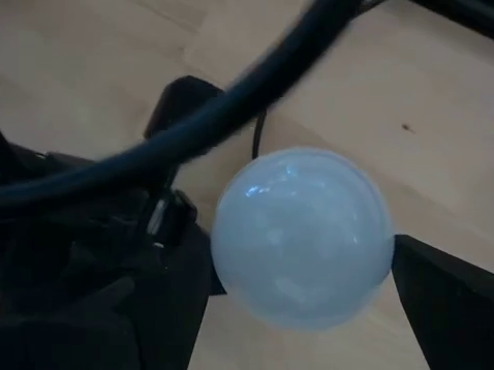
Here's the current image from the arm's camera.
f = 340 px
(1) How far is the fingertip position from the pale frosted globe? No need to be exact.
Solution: 10 mm.
